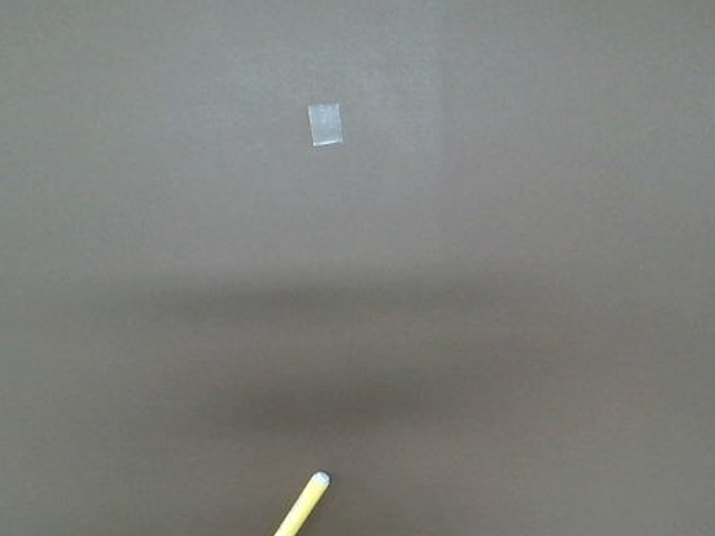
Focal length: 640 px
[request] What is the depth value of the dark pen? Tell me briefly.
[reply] I can't see the dark pen here.
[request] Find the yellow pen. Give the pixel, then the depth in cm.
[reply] (286,533), 55.1 cm
